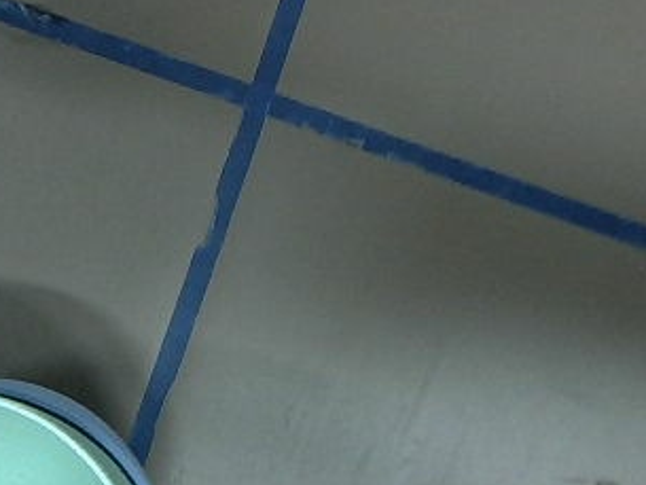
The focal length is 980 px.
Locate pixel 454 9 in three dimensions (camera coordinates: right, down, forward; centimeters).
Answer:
(5.4, -9.5, 40.4)

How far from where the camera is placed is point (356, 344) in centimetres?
41.5

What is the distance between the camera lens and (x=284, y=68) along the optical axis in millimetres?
400

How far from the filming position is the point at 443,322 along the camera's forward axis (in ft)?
1.37

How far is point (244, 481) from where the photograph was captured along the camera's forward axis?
0.42 meters

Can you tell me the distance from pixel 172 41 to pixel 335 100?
0.233 ft

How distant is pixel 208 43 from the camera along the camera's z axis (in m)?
0.40

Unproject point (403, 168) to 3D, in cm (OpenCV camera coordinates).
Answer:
(3.3, -3.1, 40.9)

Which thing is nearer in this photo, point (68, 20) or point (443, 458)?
point (68, 20)

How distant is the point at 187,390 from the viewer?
1.346 ft

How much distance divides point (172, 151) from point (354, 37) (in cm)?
8.8

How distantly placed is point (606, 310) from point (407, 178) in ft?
0.33

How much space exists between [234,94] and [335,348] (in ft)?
0.37

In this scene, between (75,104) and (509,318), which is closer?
(75,104)

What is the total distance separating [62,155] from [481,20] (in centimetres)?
18.1

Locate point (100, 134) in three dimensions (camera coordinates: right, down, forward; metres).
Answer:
(-0.091, -0.044, 0.395)

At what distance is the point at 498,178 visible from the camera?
414mm

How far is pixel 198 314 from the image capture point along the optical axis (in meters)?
0.41

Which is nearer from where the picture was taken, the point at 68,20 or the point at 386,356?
the point at 68,20

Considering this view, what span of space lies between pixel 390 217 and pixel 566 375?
10.1cm

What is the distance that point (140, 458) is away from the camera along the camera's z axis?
41.1 cm
